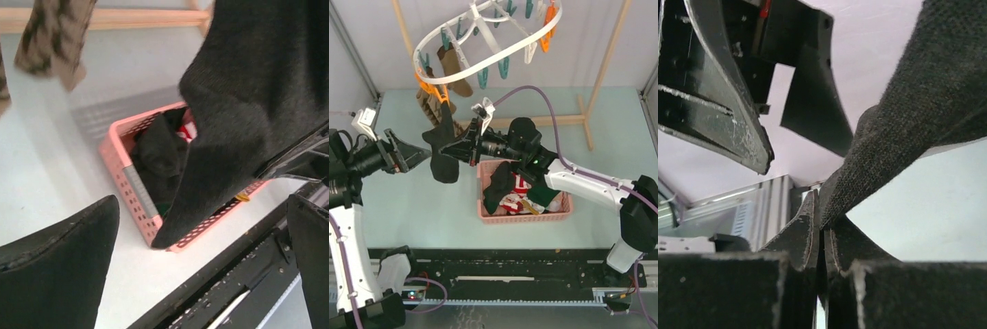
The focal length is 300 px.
Should the TCP slide left or right to align with the pink basket at <126, 180>? Tell me briefly. Going by the photo, left.
Would the hand remain short of the pink basket at <126, 180> following a 40 cm forward move along its axis? Write 1 for yes and 0 for no. 0
If I wanted my jaws lined up with the black sock at <255, 89>, how far would I slide sideways? No need to be exact. Tell me briefly. 3 cm right or so.
